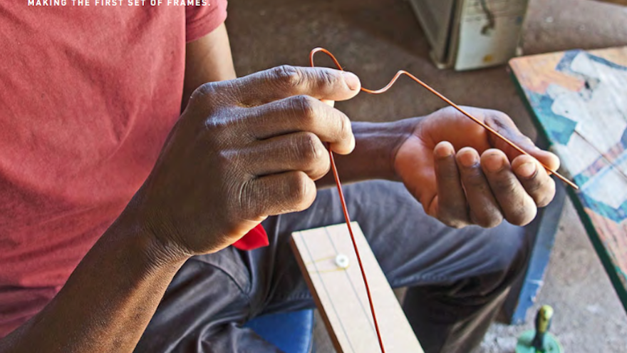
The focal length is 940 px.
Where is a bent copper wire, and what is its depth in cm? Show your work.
Position in the image: (450, 103)
Opposite edges: (315, 48), (576, 187)
Span in pixels = √((576 - 315)² + (187 - 48)²) = 296 px
Actual span ≈ 21.0 cm
Depth = focal length × actual span / span in pixels = 940 × 21.0 / 296 = 66.7 cm
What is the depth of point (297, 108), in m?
0.533
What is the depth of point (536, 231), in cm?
86.9
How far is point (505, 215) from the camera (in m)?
0.656
